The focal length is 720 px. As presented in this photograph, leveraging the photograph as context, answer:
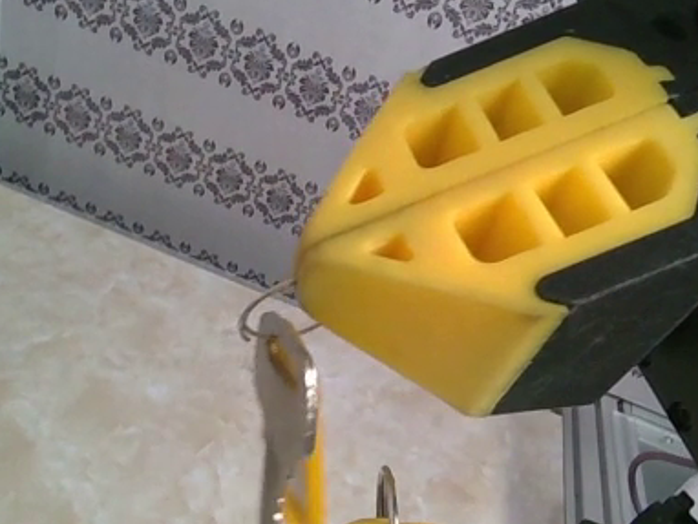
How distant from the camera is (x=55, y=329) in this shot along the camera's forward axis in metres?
0.64

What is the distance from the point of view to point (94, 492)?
0.52 metres

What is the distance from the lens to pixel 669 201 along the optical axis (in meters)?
0.10

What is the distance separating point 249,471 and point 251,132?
36.1 centimetres

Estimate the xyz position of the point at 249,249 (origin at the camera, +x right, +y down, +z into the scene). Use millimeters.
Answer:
(-113, -14, 838)

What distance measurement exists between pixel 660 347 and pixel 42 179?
83.6cm

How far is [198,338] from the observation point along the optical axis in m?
0.69

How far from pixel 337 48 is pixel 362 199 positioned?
62.1 centimetres

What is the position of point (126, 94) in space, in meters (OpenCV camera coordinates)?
(-0.234, -0.177, 0.783)

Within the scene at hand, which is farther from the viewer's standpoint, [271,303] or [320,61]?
[271,303]

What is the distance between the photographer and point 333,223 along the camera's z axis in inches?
4.34

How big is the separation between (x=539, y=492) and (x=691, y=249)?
1.995 ft

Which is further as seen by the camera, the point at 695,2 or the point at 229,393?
the point at 229,393

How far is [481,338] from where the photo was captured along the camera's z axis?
0.348 feet

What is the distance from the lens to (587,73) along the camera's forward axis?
11.8 cm

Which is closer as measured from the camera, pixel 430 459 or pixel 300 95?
pixel 430 459

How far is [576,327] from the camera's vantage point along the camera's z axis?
103 millimetres
